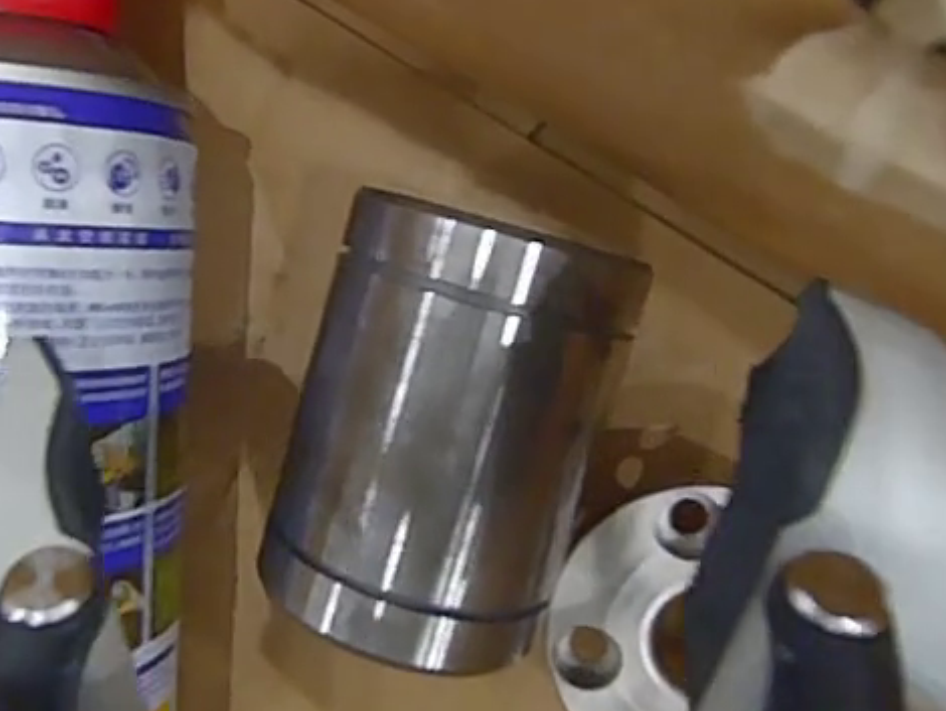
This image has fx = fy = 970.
If the flanged metal disc were nudged toward the picture's centre line, which way would it travel, right or left?
a) left b) right
a

With the camera turned upside down around its lens axis, which side of the flanged metal disc would the shiny steel cylinder at <447, 430> be on, left or right?
a) right b) left
a

With y measured upward from the image's bottom edge, is the y of the shiny steel cylinder at <447, 430> greater than the y of the flanged metal disc?
a) yes b) no
a

